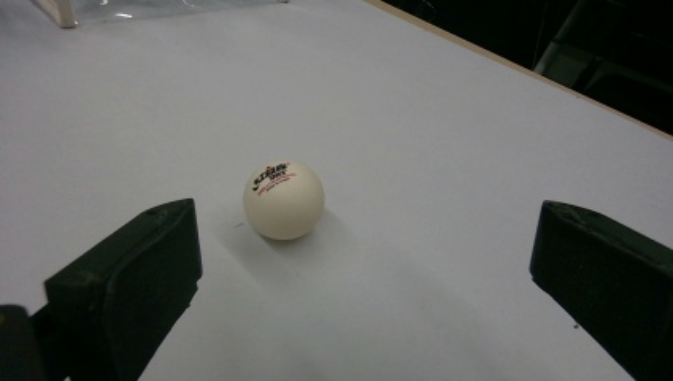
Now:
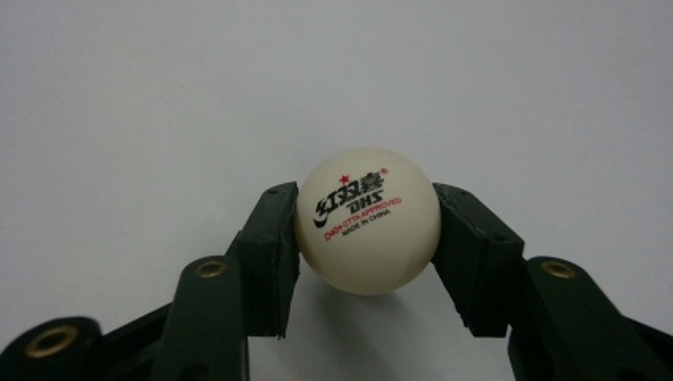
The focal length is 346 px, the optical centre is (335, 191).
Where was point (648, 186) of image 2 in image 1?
[489, 187]
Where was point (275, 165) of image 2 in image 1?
[232, 171]
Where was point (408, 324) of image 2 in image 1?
[322, 260]
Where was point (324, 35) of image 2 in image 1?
[270, 100]
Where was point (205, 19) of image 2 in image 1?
[187, 89]
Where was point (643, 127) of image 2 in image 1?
[487, 155]
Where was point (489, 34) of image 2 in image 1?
[385, 103]
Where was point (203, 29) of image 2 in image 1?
[185, 94]
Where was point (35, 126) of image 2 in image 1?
[59, 145]
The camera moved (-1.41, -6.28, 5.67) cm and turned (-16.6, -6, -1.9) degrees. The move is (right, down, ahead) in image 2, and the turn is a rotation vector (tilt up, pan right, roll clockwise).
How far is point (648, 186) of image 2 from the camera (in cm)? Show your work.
Same point in image 1: (489, 187)
Lens distortion: small
Without the rotation = (489, 187) rotated by (16.6, 6, 1.9) degrees = (545, 87)
Disparity in x = 545 - 648 = -103 px
Pixels from centre = 545 - 335 = 210 px
Depth = (focal length · move right - pixels from centre · move ahead) / disparity = (346 · (-1.41) - 210 · 5.67) / (-103) = (-487.86 - 1190.7) / (-103) = -1678.56 / (-103) = 16.3 cm
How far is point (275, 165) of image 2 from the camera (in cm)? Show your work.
Same point in image 1: (232, 171)
Lens distortion: small
Without the rotation = (232, 171) rotated by (16.6, 6, 1.9) degrees = (268, 65)
Disparity in y = 65 - 165 = -100 px
Pixels from centre = 65 - 191 = -126 px
Depth = (focal length · move down - pixels from centre · move ahead) / disparity = (346 · (-6.28) - (-126) · 5.67) / (-100) = (-2172.88 - (-714.42)) / (-100) = -1458.46 / (-100) = 14.6 cm
